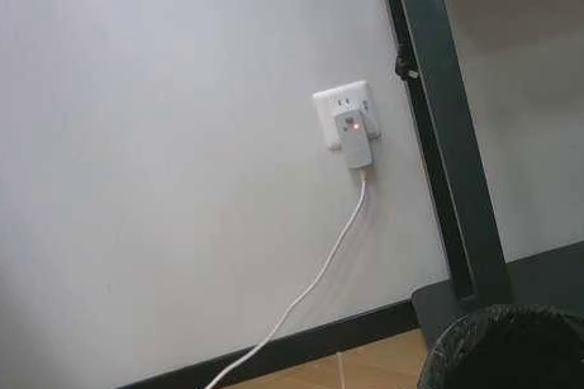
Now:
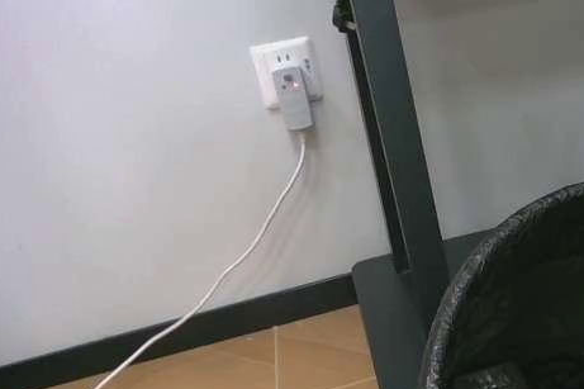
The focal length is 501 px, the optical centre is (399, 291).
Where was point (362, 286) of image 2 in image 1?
[423, 312]
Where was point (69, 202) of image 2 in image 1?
[152, 244]
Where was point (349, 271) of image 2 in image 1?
[408, 298]
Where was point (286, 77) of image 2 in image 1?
[348, 120]
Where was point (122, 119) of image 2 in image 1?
[199, 167]
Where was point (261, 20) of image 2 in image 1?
[323, 69]
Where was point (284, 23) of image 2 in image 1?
[344, 70]
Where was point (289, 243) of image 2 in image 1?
[351, 274]
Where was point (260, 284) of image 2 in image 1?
[324, 313]
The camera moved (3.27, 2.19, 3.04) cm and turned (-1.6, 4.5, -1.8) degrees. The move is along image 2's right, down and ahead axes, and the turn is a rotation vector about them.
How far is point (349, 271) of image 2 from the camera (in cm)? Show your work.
Match in image 1: (408, 298)
Lens distortion: small
Without the rotation = (408, 298) rotated by (1.6, -4.5, 1.8) degrees = (369, 284)
Parallax in x = 369 - 349 = 20 px
Pixels from centre = 369 - 399 = -30 px
Depth = (focal length · move right - pixels from centre · move ahead) / parallax = (501 · 3.27 - (-30) · 3.04) / 20 = (1638.27 - (-91.2)) / 20 = 1729.47 / 20 = 86.5 cm
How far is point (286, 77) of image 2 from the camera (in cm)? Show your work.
Match in image 1: (348, 120)
Lens distortion: small
Without the rotation = (348, 120) rotated by (1.6, -4.5, 1.8) degrees = (313, 100)
Parallax in x = 313 - 286 = 27 px
Pixels from centre = 313 - 399 = -86 px
Depth = (focal length · move right - pixels from centre · move ahead) / parallax = (501 · 3.27 - (-86) · 3.04) / 27 = (1638.27 - (-261.44)) / 27 = 1899.71 / 27 = 70.4 cm
